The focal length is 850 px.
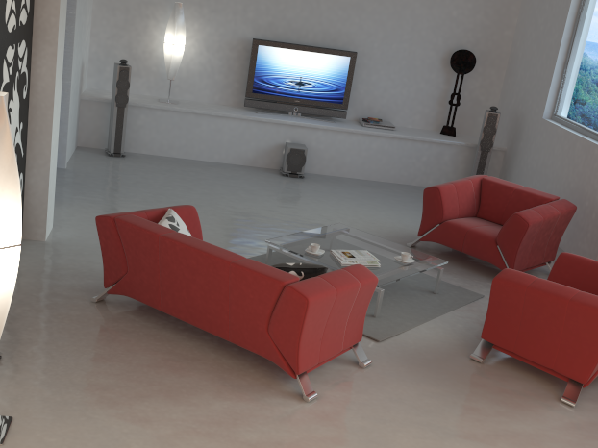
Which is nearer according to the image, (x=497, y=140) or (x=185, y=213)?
(x=185, y=213)

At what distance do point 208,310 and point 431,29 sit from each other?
23.1ft

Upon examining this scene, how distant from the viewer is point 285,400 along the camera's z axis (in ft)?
17.1

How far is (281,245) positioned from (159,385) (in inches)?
89.7

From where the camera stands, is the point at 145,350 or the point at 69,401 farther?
the point at 145,350

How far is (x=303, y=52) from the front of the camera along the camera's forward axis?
36.2 feet

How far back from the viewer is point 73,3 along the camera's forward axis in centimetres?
905

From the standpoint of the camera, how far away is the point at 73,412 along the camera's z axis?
4.67 m

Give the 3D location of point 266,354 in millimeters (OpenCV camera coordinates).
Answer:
(-203, 821, 5348)

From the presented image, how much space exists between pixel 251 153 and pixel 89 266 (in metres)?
4.48

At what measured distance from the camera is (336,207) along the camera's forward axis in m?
9.72

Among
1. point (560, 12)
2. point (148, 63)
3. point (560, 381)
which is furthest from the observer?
point (148, 63)

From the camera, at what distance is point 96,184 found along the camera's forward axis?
9.15m

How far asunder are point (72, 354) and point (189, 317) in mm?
806

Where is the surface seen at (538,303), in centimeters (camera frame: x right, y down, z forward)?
(163, 54, 592)

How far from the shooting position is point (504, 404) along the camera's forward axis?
5.64m

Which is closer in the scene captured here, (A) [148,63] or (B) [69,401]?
(B) [69,401]

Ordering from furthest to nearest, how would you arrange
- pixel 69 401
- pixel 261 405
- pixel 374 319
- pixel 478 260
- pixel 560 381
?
pixel 478 260 > pixel 374 319 > pixel 560 381 > pixel 261 405 > pixel 69 401

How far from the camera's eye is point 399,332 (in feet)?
21.3

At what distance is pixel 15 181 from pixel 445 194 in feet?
17.1

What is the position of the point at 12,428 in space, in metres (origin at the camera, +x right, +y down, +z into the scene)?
(-1.52, 1.09, 4.43)

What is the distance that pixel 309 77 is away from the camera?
1113 cm

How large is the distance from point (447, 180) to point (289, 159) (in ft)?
7.19
